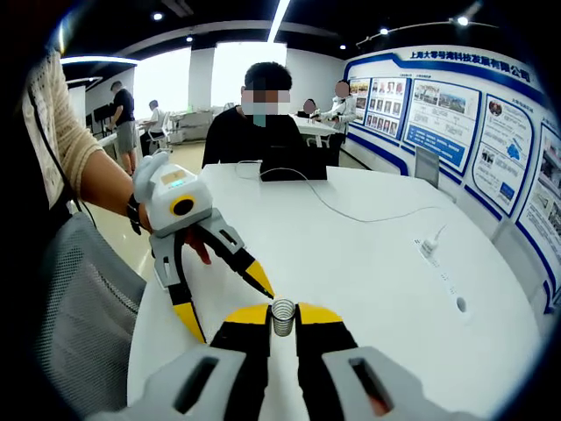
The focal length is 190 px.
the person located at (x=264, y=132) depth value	691 mm.
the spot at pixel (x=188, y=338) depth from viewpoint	179 mm.
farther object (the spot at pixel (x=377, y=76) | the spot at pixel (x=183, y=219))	The spot at pixel (x=377, y=76).
